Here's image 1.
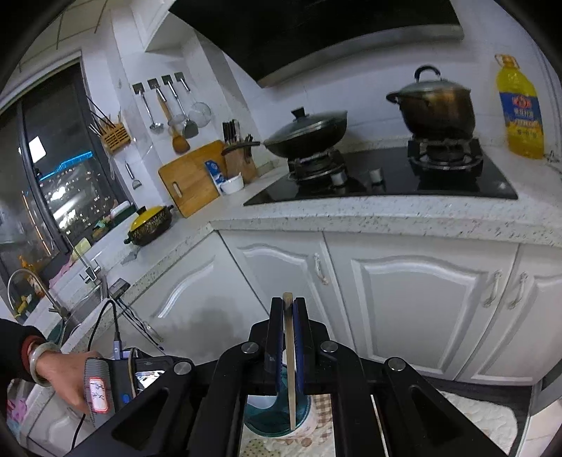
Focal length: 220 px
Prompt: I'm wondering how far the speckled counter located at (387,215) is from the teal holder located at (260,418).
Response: ~15.8 inches

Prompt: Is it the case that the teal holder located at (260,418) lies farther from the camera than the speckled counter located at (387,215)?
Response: No

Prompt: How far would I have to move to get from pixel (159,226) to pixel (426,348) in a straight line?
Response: The distance is about 45.1 inches.

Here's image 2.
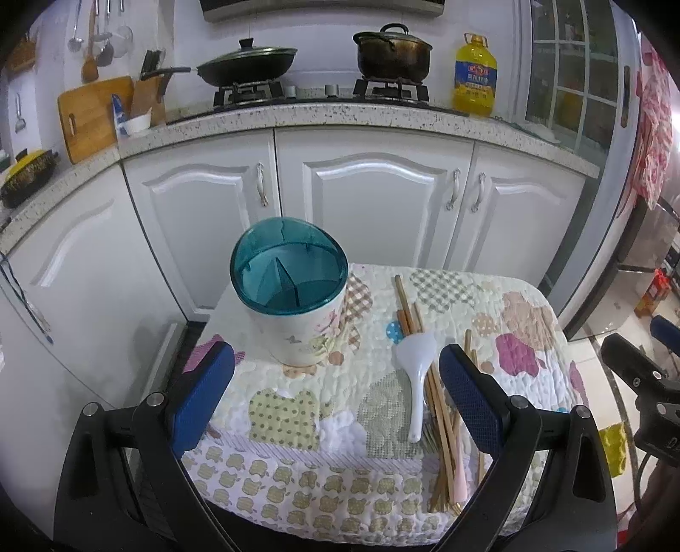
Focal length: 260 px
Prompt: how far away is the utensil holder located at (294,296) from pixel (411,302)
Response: About 7.9 inches.

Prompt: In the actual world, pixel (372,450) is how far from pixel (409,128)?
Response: It comes to 21.0 inches.

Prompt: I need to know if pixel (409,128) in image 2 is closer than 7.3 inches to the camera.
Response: No

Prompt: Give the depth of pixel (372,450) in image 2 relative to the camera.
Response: 8.9 inches, roughly.

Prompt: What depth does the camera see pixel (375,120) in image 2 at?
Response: Roughly 17.2 inches.

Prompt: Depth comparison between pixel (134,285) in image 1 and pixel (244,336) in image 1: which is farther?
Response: That would be pixel (244,336) in image 1.

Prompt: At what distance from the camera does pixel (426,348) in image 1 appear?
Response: Depth: 20.0 inches.

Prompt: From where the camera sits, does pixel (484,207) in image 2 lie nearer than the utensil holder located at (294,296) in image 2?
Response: No

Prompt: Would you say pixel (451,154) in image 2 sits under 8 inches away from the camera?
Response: No

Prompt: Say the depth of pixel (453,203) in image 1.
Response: Pixel (453,203) in image 1 sits about 11.2 inches away.

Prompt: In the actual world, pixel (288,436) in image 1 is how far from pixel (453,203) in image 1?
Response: About 18.2 inches, straight-line.

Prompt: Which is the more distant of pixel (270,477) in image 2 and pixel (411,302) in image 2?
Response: Pixel (411,302) in image 2 is further.

